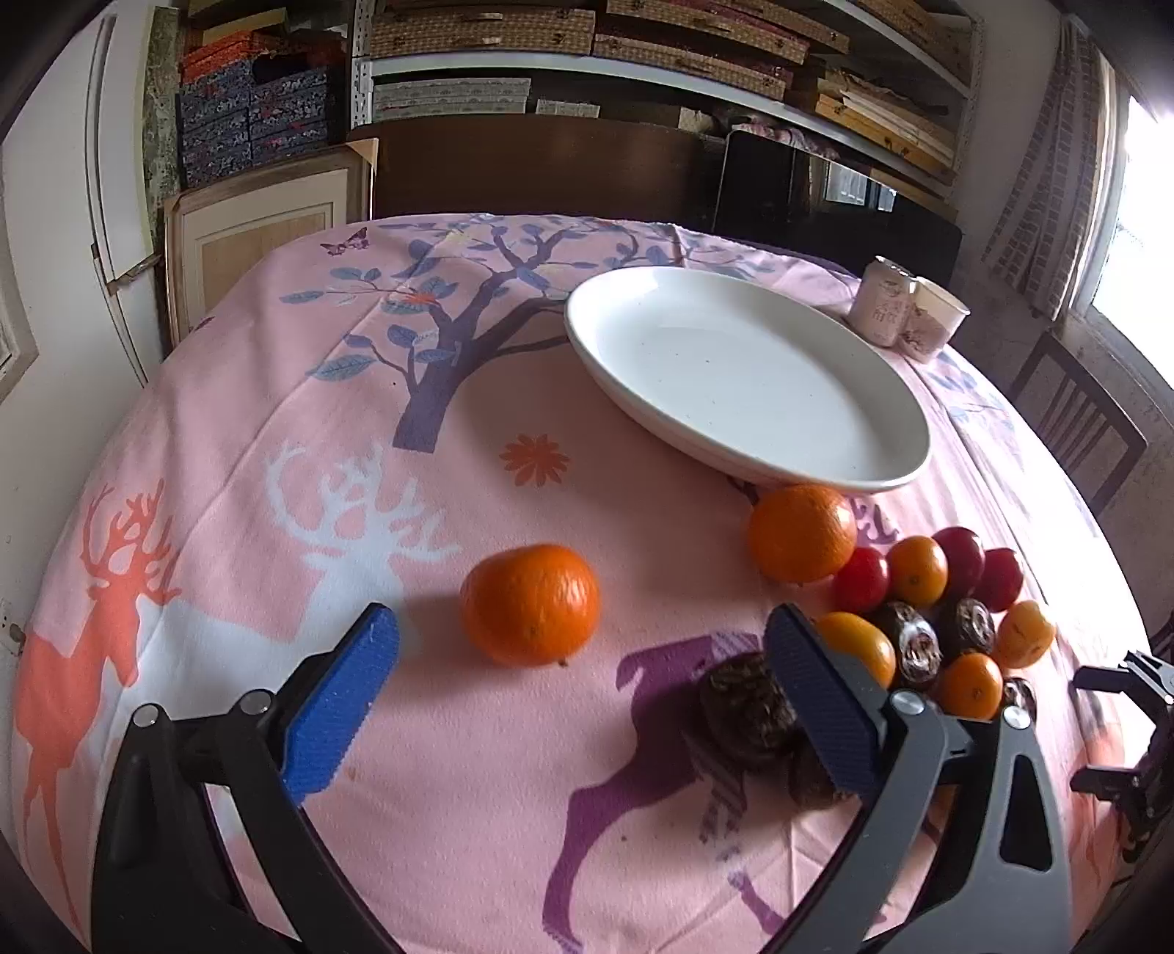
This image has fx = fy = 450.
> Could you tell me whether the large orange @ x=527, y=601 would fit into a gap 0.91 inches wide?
No.
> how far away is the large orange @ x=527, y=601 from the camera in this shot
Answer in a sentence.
Measured from the camera, the large orange @ x=527, y=601 is 5.0 inches away.
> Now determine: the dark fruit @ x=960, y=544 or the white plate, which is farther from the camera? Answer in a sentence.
Between the dark fruit @ x=960, y=544 and the white plate, the more distant from the lens is the white plate.
